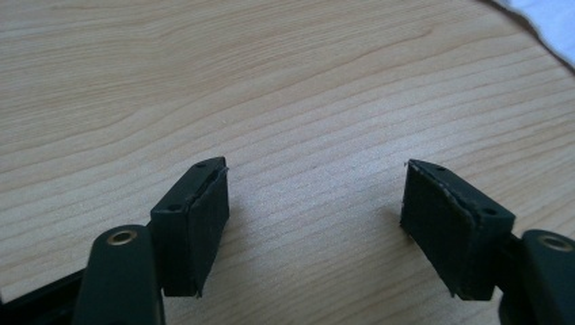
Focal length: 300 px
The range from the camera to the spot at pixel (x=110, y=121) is 5.0 in.
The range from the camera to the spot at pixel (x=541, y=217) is 4.2 in.
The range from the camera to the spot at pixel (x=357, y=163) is 4.6 in.
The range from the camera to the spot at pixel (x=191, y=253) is 2.5 in.
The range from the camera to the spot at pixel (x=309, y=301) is 3.6 in.
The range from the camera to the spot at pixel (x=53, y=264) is 3.8 in.
